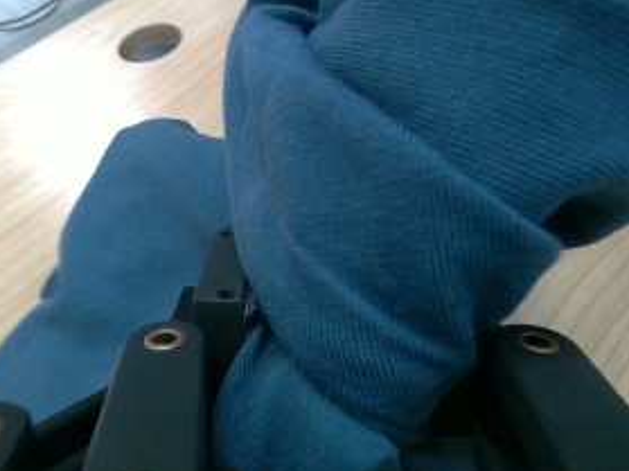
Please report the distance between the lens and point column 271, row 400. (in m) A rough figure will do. 0.07 m
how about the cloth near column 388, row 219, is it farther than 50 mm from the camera yep
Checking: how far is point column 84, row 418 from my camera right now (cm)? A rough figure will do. 7 cm
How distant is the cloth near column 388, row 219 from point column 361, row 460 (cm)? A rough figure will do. 3 cm
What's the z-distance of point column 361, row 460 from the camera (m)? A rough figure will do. 0.06 m
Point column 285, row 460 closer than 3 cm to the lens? nope
